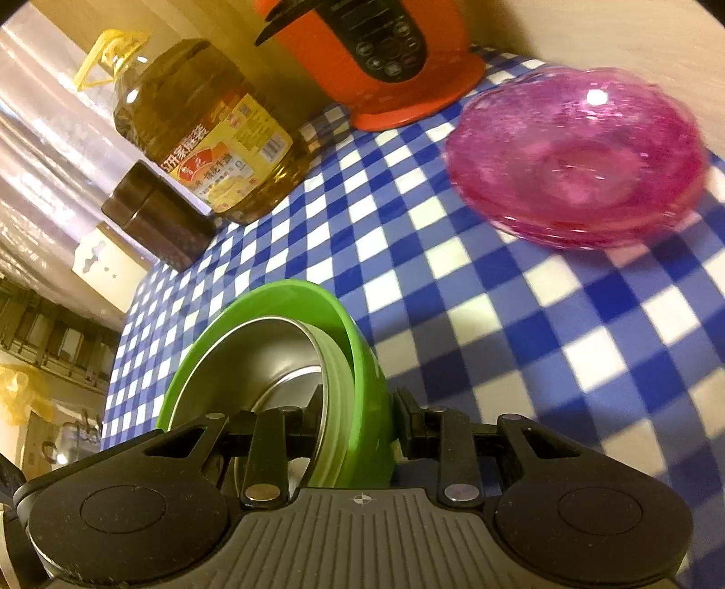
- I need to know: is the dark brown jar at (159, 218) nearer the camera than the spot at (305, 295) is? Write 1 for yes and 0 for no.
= 0
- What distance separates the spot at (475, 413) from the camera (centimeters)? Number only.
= 16.8
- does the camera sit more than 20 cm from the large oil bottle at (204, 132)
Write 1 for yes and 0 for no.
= 1
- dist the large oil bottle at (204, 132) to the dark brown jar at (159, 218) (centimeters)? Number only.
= 19.7
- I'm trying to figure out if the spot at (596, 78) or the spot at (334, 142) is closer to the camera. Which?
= spot at (596, 78)
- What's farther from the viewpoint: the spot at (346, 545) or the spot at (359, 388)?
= spot at (359, 388)
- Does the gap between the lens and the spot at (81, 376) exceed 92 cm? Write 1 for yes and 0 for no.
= 1
